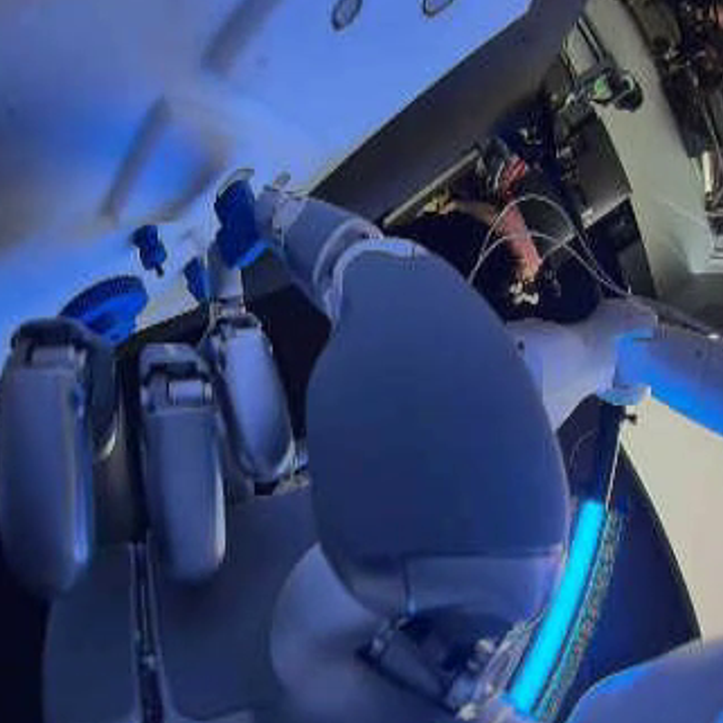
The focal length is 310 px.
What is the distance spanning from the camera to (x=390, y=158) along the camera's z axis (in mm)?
277

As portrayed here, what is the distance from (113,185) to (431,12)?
14.1 cm

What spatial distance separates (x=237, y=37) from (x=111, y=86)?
0.123 feet

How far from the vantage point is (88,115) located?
48mm

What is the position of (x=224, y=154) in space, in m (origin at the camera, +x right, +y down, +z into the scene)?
(-0.054, -0.067, 0.102)

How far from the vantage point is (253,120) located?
0.097 m

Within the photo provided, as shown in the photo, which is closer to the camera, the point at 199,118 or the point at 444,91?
the point at 199,118

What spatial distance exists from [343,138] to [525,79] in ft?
0.965

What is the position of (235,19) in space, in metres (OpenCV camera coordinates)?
(-0.031, -0.075, 0.056)

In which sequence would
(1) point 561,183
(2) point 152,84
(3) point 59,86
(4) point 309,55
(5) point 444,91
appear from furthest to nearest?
(1) point 561,183, (5) point 444,91, (4) point 309,55, (2) point 152,84, (3) point 59,86

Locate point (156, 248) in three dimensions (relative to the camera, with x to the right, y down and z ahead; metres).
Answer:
(-0.098, -0.043, 0.120)

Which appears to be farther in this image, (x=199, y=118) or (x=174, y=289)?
(x=174, y=289)

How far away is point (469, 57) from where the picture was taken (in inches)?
6.42

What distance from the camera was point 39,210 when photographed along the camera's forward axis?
0.056m

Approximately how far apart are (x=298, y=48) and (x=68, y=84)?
71 millimetres

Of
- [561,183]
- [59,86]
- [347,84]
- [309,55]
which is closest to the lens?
[59,86]

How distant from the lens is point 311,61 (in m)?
0.086

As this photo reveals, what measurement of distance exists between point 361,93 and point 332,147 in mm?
45

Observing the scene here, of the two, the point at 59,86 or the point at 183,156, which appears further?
the point at 183,156

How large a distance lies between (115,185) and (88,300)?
76 mm

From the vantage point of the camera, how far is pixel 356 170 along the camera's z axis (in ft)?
0.805

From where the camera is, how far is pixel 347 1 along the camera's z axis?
68 millimetres

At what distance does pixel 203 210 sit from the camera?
0.127 meters
